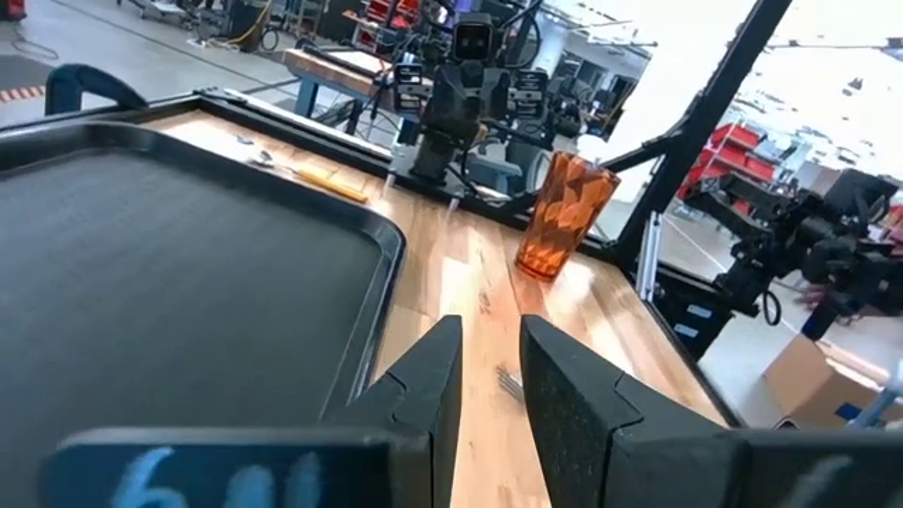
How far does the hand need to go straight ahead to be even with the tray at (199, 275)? 23.5 cm
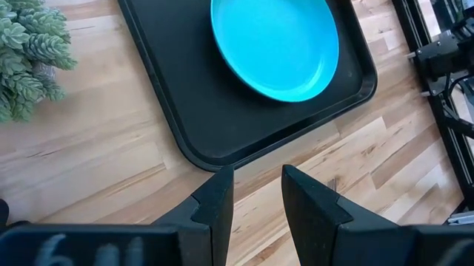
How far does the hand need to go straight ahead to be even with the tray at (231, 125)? 26.1 cm
